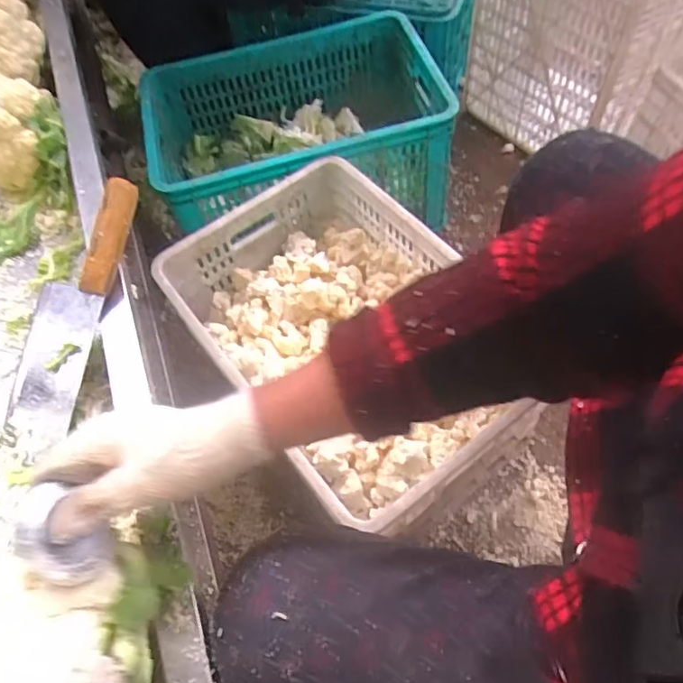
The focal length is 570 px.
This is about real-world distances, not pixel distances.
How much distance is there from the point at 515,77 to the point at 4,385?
4.558 feet

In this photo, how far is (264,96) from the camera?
1188 millimetres

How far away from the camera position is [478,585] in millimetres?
414

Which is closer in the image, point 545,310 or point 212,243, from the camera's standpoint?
point 545,310

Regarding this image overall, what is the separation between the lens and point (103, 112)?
122.7 cm

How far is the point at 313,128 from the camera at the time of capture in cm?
115.6

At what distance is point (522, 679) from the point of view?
0.350 meters

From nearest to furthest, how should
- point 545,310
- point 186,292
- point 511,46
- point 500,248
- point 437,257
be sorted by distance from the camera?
1. point 545,310
2. point 500,248
3. point 437,257
4. point 186,292
5. point 511,46

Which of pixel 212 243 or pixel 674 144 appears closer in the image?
pixel 212 243

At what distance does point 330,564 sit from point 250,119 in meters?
0.999

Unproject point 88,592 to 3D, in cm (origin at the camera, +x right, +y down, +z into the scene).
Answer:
(-16.1, 16.0, 36.0)

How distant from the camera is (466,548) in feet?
2.739

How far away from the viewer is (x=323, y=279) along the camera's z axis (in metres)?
0.901

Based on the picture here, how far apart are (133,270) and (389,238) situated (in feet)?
1.279

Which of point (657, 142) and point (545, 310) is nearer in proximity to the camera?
point (545, 310)

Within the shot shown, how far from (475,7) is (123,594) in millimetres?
1301

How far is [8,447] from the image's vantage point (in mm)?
562

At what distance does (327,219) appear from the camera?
1019 mm

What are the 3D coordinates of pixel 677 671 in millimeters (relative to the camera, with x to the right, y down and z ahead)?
(128, 126, 212)

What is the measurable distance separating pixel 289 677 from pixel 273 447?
0.477 feet

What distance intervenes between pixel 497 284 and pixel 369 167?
2.395ft

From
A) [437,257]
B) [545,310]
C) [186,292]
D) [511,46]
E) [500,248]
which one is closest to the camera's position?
[545,310]

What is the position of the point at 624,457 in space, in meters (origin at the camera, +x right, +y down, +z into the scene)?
(0.152, 0.063, 0.303)
